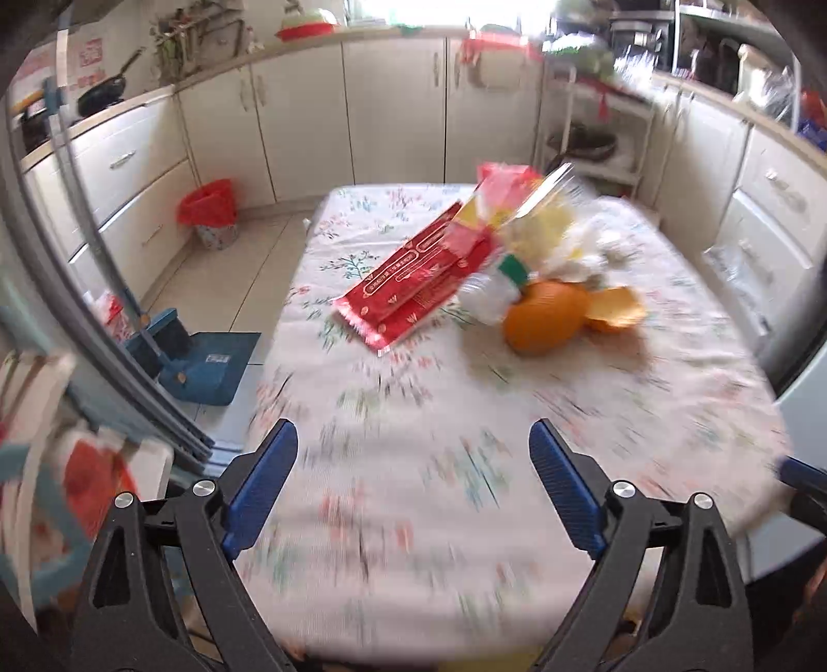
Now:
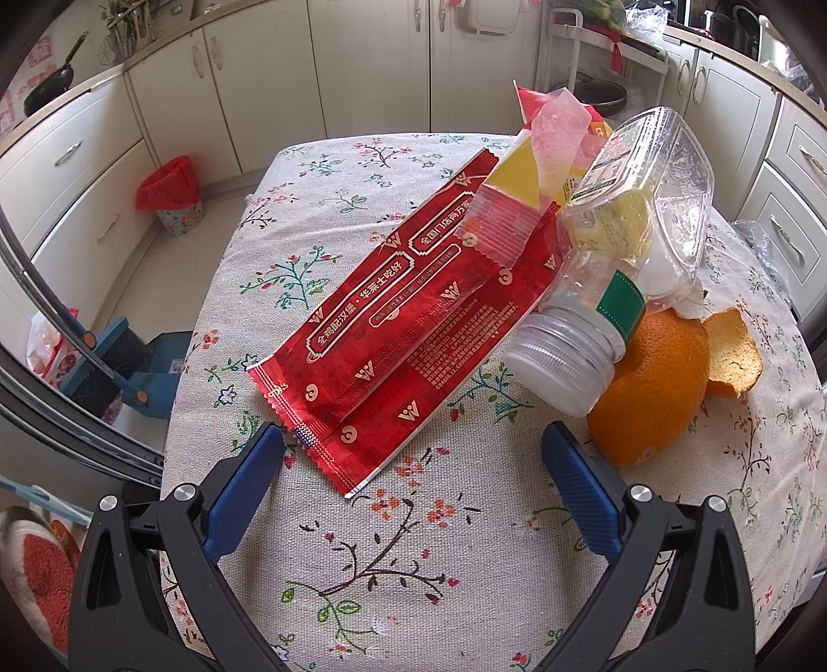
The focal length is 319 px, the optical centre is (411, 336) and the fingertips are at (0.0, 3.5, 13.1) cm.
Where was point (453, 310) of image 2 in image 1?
[436, 276]
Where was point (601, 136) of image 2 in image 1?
[531, 189]
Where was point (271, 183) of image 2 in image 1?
[332, 213]
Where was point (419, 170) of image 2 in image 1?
[426, 212]
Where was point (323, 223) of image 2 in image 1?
[368, 238]
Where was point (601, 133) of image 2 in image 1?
[534, 186]
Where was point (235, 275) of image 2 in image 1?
[316, 261]
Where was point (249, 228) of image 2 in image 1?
[322, 237]
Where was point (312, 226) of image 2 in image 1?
[362, 240]
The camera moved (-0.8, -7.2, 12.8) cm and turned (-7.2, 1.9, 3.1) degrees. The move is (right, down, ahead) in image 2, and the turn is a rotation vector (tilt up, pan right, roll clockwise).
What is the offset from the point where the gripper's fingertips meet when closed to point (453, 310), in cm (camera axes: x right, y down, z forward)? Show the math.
Same point in image 1: (436, 276)
Lens distortion: small
Without the rotation = (436, 276) rotated by (7.2, -1.9, -3.1) degrees = (422, 232)
Parallax in y = 232 - 310 = -78 px
Pixels from centre = 232 - 336 = -104 px
Depth = (focal length * move down - pixels from centre * move ahead) / parallax = (319 * (-7.2) - (-104) * 12.8) / (-78) = (-2296.8 - (-1331.2)) / (-78) = -965.6 / (-78) = 12.4 cm
Right of the camera = (x - centre x) * depth / focal length = (453 - 411) * 12.4 / 319 = 1.6 cm
Down from the camera = (y - centre y) * depth / focal length = (310 - 336) * 12.4 / 319 = -1.0 cm
Offset = (right, down, depth) - fingertips = (1.6, -1.0, 12.4) - (0.0, 3.5, 13.1) = (1.6, -4.5, -0.7) cm
Between the fingers? no
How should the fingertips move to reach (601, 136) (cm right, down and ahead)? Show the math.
Same point in image 1: (531, 189)
Lens distortion: too large to triangulate
Depth ~ 13.8 cm
Right of the camera ~ 11.4 cm
Down from the camera ~ -12.0 cm
Offset = (right, down, depth) - fingertips = (11.4, -12.0, 13.8) - (0.0, 3.5, 13.1) = (11.4, -15.5, 0.7) cm
Between the fingers? no
